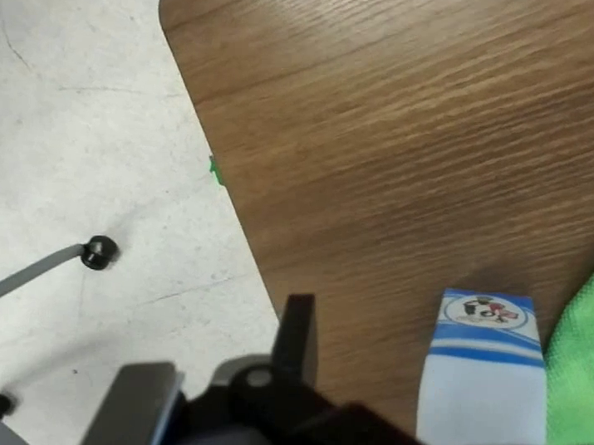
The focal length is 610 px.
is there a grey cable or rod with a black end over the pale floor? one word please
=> yes
Less than 3 in from the camera: is that where the carton located at (483, 388) is? Write 1 for yes and 0 for no.
=> 0
Give an estimate of the distance between the surface at (445, 81) and the surface at (283, 74). Roughly is fine.
=> 3 in
Say how far the carton located at (483, 388) is from the surface at (399, 296). Roughly is fine.
=> 4 in
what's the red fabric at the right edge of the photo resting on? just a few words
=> the fabric's green, on the brown surface
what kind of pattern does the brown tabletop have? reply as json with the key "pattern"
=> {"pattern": "wood grain"}
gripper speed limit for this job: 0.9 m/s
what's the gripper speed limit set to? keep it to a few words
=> 0.9 m/s
